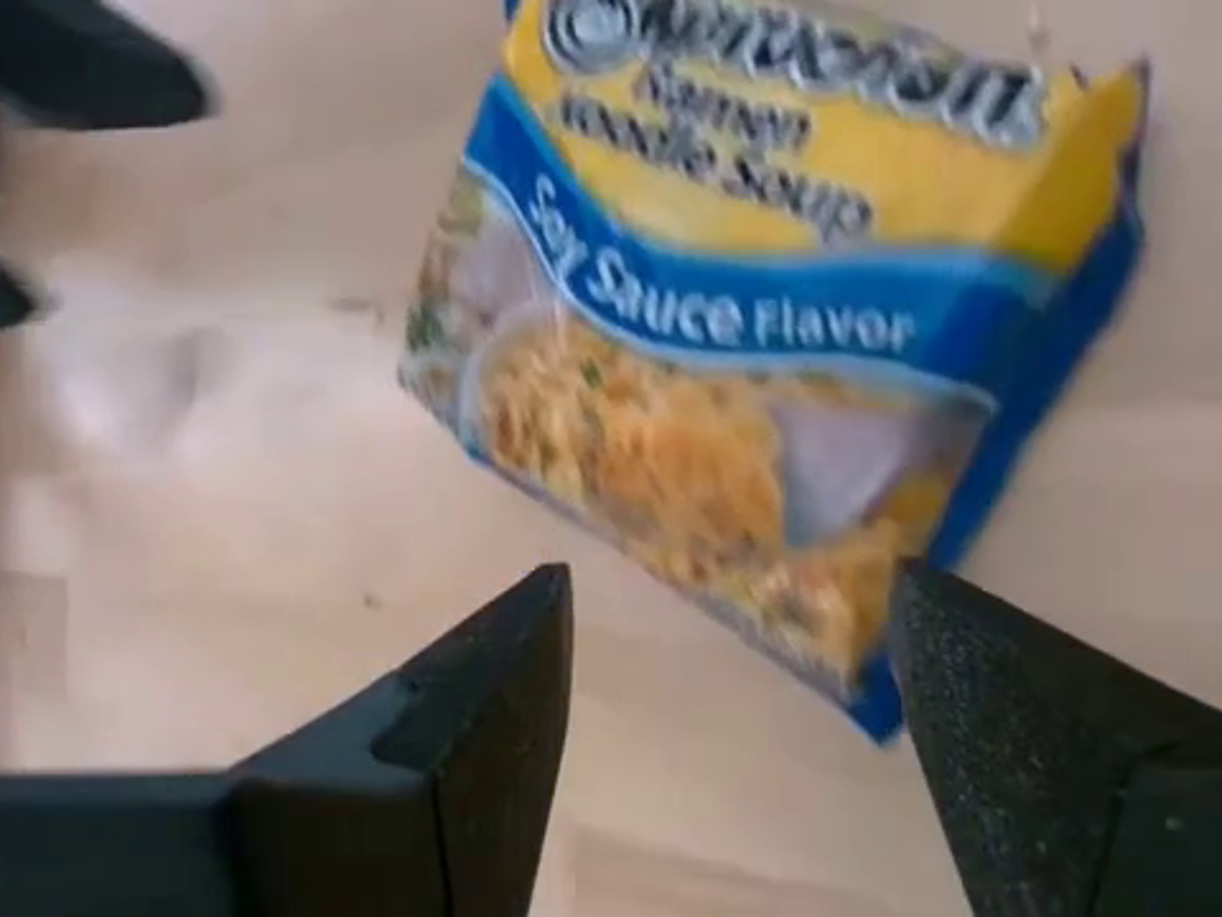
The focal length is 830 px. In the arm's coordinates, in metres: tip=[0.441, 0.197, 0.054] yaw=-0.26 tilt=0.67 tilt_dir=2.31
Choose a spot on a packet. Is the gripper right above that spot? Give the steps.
Packet: pixel (777, 258)
Where the gripper would land: (902, 544)
Error right in the picture ≈ -0.005 m
Error up in the picture ≈ 0.050 m
Picture right, in the arm's axes = (cos(yaw), sin(yaw)) = (cos(-0.26), sin(-0.26)) = (0.966, -0.257)
Picture up, in the arm's axes = (-sin(yaw), cos(yaw)) = (0.257, 0.966)
Move = error right · picture right + error up · picture up = -0.005 · (0.966, -0.257) + 0.050 · (0.257, 0.966) = (0.008, 0.050) m
New position = tip + move = (0.441, 0.197) + (0.008, 0.050) = (0.449, 0.247) m
Length of the move = √(0.008² + 0.050²) = 0.051 m
Lined up (within 0.02 m)? 0.051 ≥ 0.02, so no
